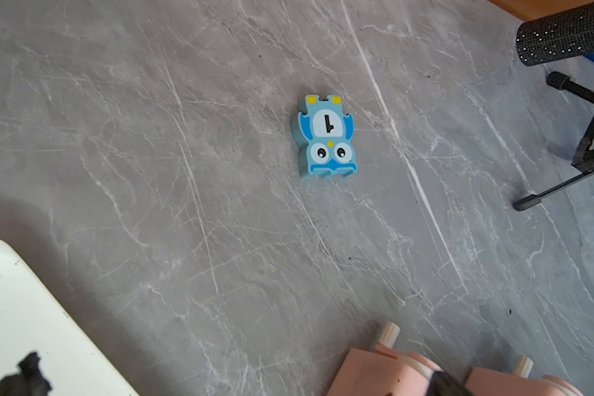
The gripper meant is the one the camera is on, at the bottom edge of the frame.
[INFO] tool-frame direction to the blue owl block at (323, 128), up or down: down
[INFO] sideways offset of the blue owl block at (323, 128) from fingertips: 7.3 centimetres to the right
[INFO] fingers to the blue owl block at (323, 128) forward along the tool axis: 26.3 centimetres
